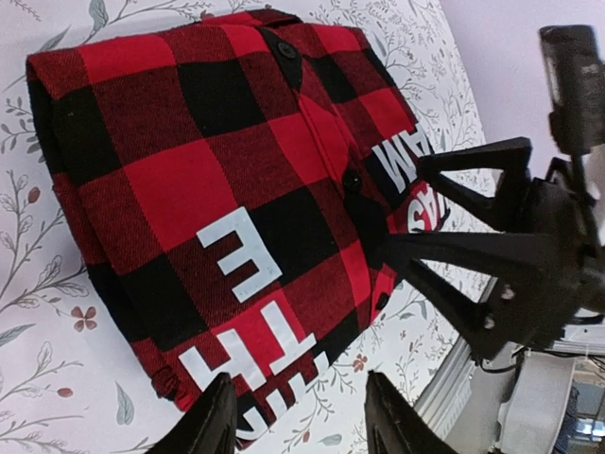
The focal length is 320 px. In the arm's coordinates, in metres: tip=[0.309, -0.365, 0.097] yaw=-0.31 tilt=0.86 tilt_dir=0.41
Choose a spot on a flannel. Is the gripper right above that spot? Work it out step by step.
Flannel: at (232, 156)
Spot straight below the gripper: (224, 347)
Gap right in the image ≈ 0.003 m
Gap up in the image ≈ 0.085 m
Image right, in the arm's axes = (cos(yaw), sin(yaw)) = (cos(-0.31), sin(-0.31)) = (0.952, -0.305)
Image up, in the arm's axes = (-sin(yaw), cos(yaw)) = (0.305, 0.952)
Move = gap right × image right + gap up × image up = 0.003 × (0.952, -0.305) + 0.085 × (0.305, 0.952) = (0.029, 0.080) m
New position = tip + move = (0.309, -0.365) + (0.029, 0.080) = (0.338, -0.285) m
Length of the move = √(0.029² + 0.080²) = 0.085 m
Lined up (within 0.02 m)? 0.085 ≥ 0.02, so no
